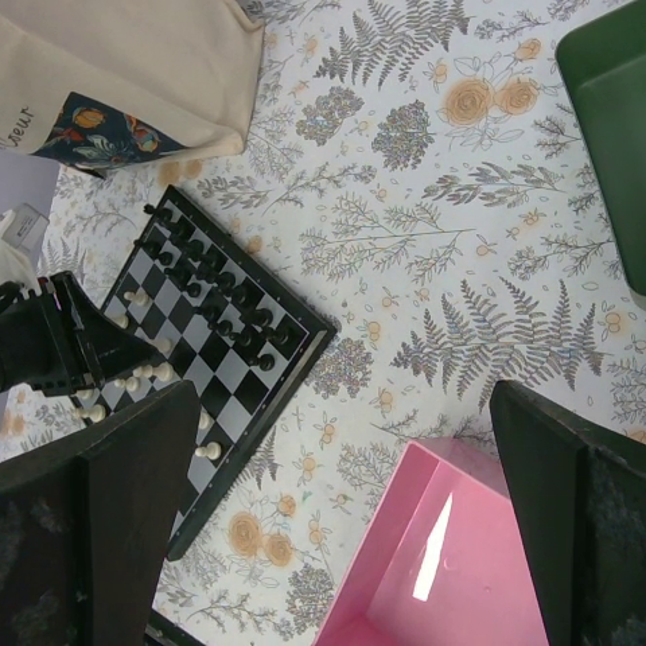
> Would the tiny black chessmen at pixel (194,295) have to move rightward in the picture to reach its centre?
Yes
> If you scatter-plot the objects' pixel coordinates on matplotlib's default y-up axes without inverting them, which of the white pawn at pixel (211,451) or the tiny black chessmen at pixel (194,295) is plotted lower?
The tiny black chessmen
> Which vertical edge of the frame is the closest one to the tiny black chessmen at pixel (194,295), left or right?
Left
